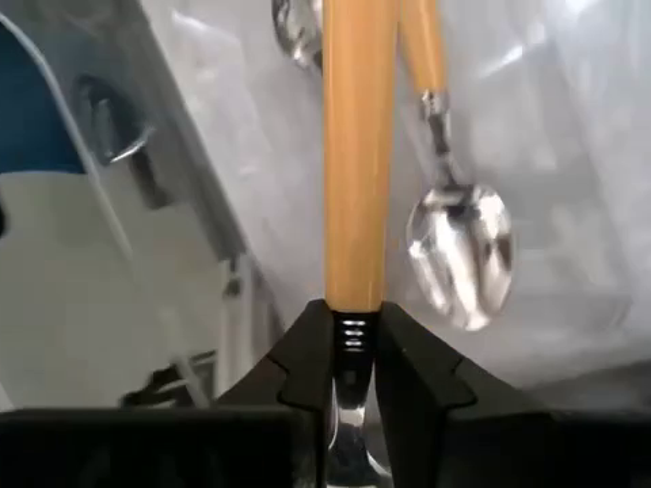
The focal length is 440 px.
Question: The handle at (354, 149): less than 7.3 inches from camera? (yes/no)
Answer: Yes.

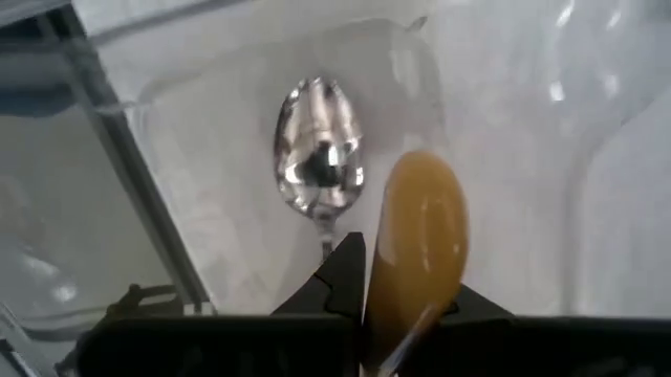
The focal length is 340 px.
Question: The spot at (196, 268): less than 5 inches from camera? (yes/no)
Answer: No.

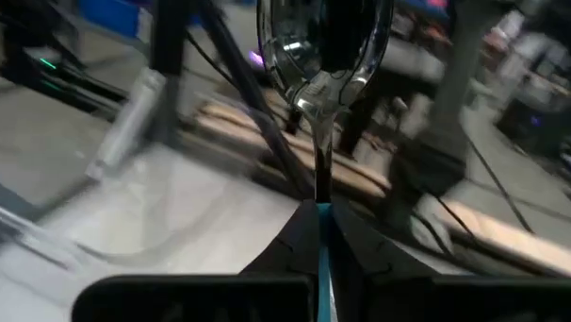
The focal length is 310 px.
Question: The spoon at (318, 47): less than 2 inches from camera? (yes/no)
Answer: No.

